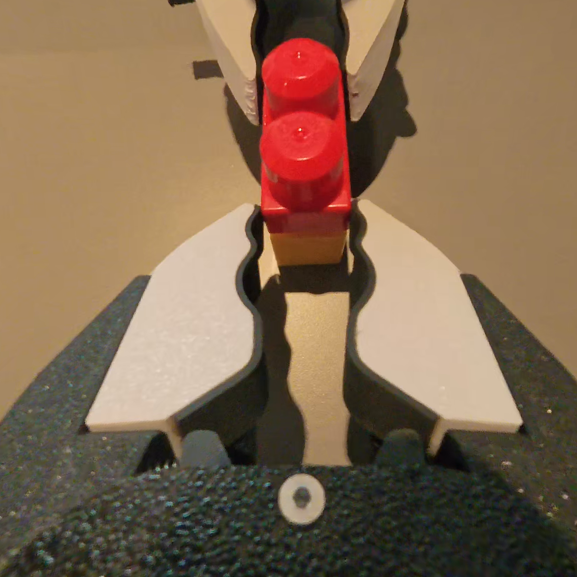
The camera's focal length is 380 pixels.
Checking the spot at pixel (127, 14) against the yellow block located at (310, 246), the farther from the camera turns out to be the spot at pixel (127, 14).
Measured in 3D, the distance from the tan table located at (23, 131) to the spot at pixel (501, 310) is 0.255 m.
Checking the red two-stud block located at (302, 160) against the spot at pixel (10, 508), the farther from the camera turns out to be the red two-stud block located at (302, 160).
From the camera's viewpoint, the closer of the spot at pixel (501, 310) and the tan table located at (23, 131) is the spot at pixel (501, 310).
